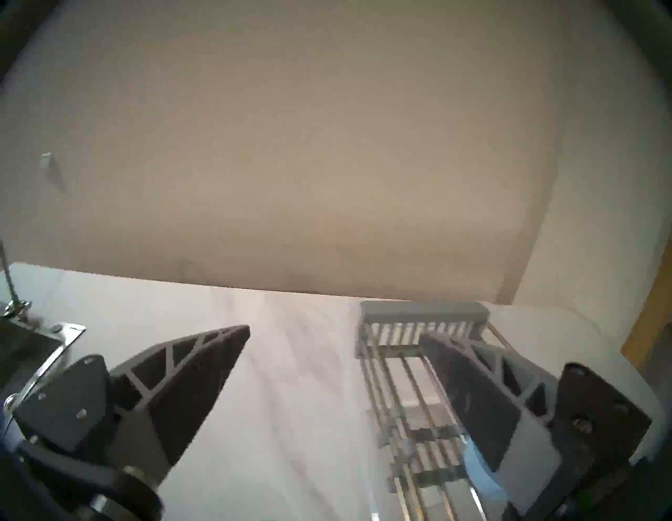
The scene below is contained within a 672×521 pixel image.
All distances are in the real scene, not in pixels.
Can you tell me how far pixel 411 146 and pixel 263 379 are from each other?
88.5 cm

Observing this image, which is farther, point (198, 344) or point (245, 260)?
point (245, 260)

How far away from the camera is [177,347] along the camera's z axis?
0.078 metres

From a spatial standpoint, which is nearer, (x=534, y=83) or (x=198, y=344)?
(x=198, y=344)

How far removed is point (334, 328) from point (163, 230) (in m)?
0.811

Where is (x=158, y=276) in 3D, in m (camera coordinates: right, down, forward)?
(-0.778, 0.078, 1.058)

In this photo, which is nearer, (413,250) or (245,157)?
(245,157)

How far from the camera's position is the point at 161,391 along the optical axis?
0.061 m

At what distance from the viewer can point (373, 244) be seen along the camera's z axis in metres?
1.067

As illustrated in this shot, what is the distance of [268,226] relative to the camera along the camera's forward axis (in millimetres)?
1007

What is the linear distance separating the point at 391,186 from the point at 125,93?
1.054 meters

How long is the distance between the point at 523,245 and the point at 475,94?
2.309 ft

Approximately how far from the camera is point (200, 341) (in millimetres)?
84

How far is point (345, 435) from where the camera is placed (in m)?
0.419

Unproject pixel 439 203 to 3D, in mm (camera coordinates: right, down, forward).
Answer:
(427, -225, 1008)

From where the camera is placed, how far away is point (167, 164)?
2.873 ft

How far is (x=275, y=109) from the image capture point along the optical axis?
2.735 ft

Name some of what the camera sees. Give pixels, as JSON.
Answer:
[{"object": "rack", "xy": [421, 327]}]
